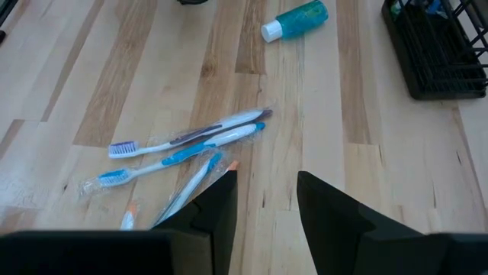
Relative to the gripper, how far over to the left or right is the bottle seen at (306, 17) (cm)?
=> right 7.1
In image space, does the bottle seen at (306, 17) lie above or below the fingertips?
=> Above.
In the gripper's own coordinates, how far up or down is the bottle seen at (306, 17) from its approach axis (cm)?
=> up 9.0
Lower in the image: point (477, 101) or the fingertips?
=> The fingertips.
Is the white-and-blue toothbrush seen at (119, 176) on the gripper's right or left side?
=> left
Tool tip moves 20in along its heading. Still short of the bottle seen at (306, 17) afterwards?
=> No.
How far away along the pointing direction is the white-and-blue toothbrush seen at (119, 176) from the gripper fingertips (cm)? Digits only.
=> 12.7
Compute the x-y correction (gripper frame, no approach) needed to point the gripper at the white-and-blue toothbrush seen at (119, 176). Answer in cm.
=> left 13.9 and down 7.1
